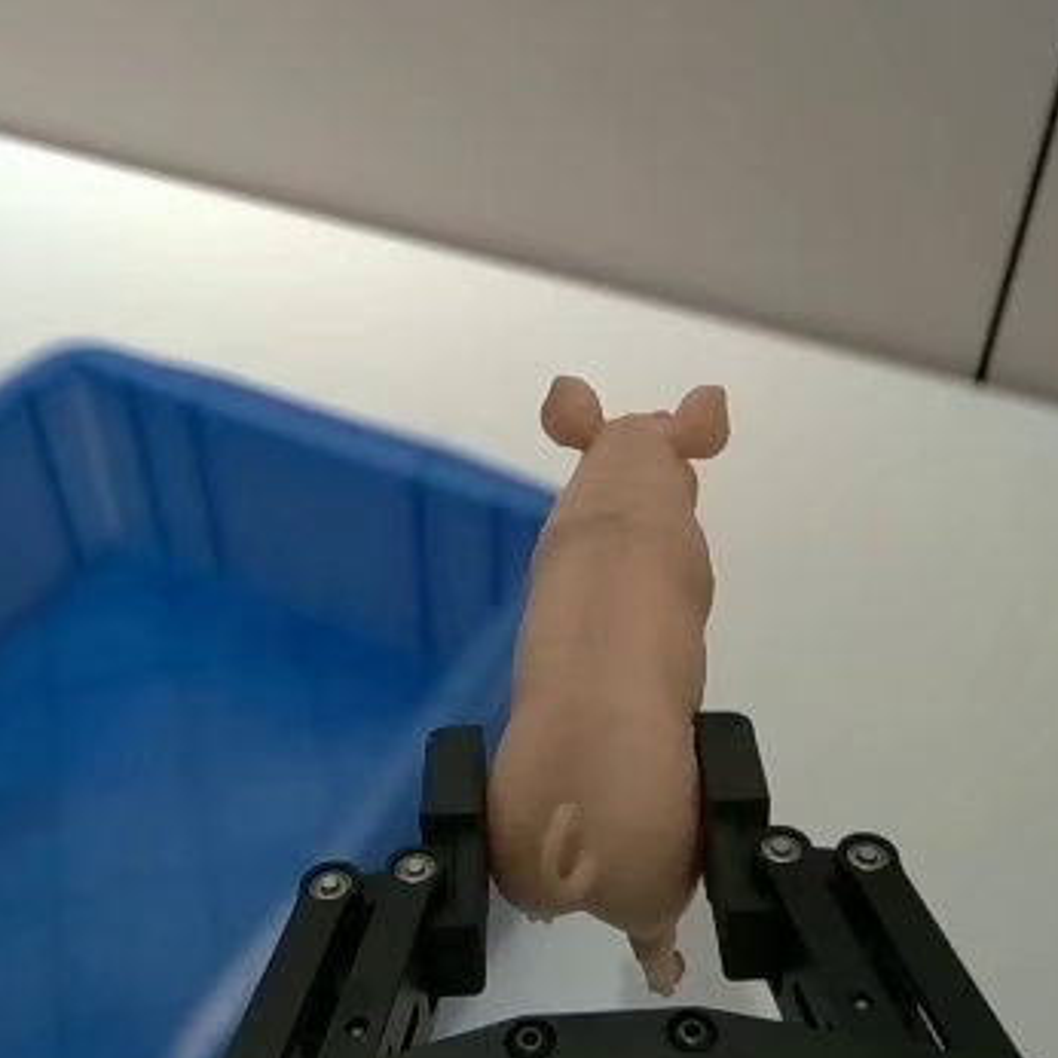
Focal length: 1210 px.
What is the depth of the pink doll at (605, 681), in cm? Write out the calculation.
Real size ≈ 2.7 cm
Opposite edges: (514, 675), (703, 689)
Apparent size = √((703 - 514)² + (689 - 675)²) = 190 px
Depth = focal length · real size / apparent size = 1210 · 2.7 / 190 = 17.2 cm
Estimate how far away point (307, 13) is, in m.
0.53
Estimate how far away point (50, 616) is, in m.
0.36
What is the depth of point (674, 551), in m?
0.18
